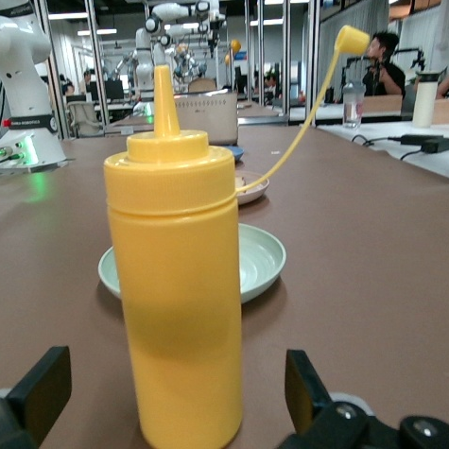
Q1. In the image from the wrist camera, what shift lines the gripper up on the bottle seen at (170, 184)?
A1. Left: 3 mm, then up: 77 mm.

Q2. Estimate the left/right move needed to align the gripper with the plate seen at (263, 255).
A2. Right: 77 mm.

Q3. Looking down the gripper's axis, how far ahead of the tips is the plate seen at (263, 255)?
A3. 246 mm.

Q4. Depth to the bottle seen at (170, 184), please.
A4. 142 mm.

